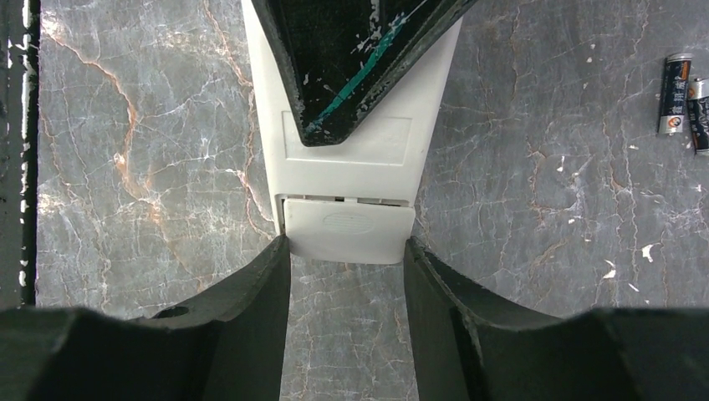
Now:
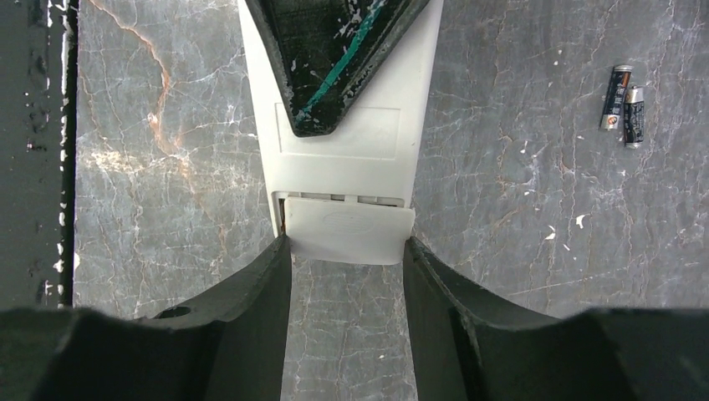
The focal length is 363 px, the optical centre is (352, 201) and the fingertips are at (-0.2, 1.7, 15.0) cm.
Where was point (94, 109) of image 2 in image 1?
[57, 152]
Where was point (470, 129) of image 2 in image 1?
[490, 146]
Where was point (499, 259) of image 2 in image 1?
[545, 306]
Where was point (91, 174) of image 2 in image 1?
[54, 225]
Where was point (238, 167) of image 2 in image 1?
[217, 208]
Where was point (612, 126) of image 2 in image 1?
[675, 129]
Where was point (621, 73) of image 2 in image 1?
[678, 63]
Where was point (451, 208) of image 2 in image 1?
[477, 244]
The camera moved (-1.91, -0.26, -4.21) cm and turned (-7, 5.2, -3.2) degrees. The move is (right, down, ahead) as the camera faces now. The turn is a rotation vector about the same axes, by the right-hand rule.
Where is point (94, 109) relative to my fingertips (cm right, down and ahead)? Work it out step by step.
Same point in image 1: (57, 152)
Lens distortion: small
Without the rotation = (57, 152) rotated by (7, -5.2, 3.2) degrees = (-7, 80)
Disparity in x = -7 - 94 = -101 px
Pixels from centre = -7 - 352 = -359 px
Depth = (focal length * move right - pixels from centre * move ahead) / disparity = (363 * (-1.91) - (-359) * (-4.21)) / (-101) = (-693.33 - 1511.39) / (-101) = -2204.72 / (-101) = 21.8 cm
Right of the camera ~ -15.7 cm
Down from the camera ~ -5.6 cm
Offset = (right, down, depth) - fingertips = (-15.7, -5.6, 21.8) - (-0.2, 1.7, 15.0) = (-15.5, -7.3, 6.8) cm
Between the fingers? no
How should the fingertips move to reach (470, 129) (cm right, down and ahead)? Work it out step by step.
Same point in image 1: (490, 146)
Lens distortion: small
Without the rotation = (490, 146) rotated by (7, -5.2, 3.2) degrees = (460, 109)
Disparity in y = 109 - 129 = -20 px
Pixels from centre = 109 - 201 = -92 px
Depth = (focal length * move down - pixels from centre * move ahead) / disparity = (363 * (-0.26) - (-92) * (-4.21)) / (-20) = (-94.38 - 387.32) / (-20) = -481.7 / (-20) = 24.1 cm
Right of the camera = (x - centre x) * depth / focal length = (470 - 352) * 24.1 / 363 = 7.8 cm
Down from the camera = (y - centre y) * depth / focal length = (129 - 201) * 24.1 / 363 = -4.8 cm
Offset = (right, down, depth) - fingertips = (7.8, -4.8, 24.1) - (-0.2, 1.7, 15.0) = (8.0, -6.5, 9.1) cm
Between the fingers? no
